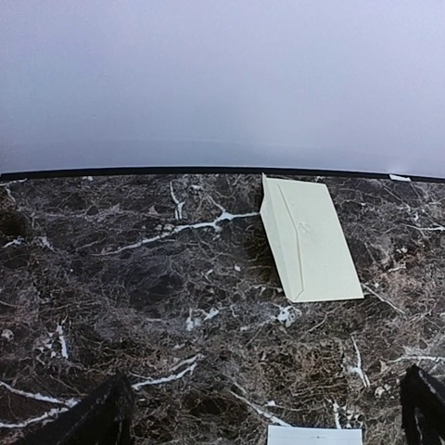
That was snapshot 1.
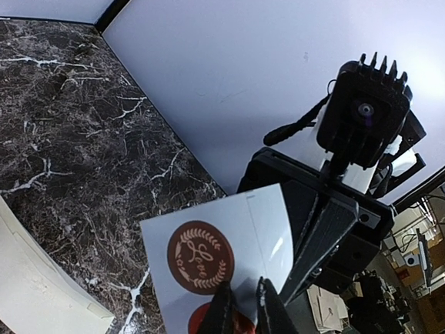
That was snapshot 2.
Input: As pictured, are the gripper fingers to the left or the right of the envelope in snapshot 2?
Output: right
